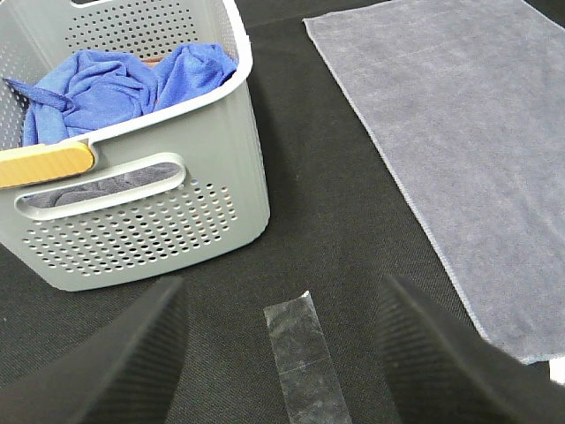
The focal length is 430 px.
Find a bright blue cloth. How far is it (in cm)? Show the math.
Position in the image: (116, 84)
Edges: (26, 109), (222, 49)
Size in the image = √((222 - 26)² + (109 - 49)²) = 205 px
Real size ≈ 23.5 cm
Distance from the camera = focal length × real size / size in the image = 430 × 23.5 / 205 = 49.3 cm
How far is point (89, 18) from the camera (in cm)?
57.1
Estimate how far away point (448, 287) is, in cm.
38.5
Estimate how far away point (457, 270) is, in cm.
39.3
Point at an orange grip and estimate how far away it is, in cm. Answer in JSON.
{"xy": [44, 162], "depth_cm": 28.0}
